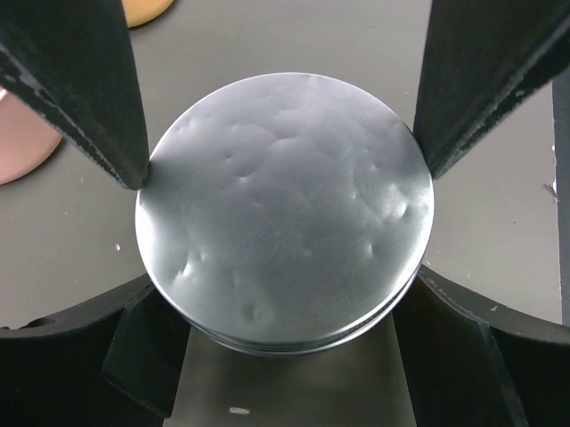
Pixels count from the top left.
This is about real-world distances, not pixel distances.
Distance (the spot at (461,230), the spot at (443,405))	3.4 inches.
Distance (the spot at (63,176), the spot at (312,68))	5.7 inches.
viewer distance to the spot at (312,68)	7.8 inches.
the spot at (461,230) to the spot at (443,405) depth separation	2.6 inches.
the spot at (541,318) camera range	5.5 inches.
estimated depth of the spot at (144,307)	3.7 inches.
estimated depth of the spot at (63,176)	7.0 inches.
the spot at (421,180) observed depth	3.6 inches.
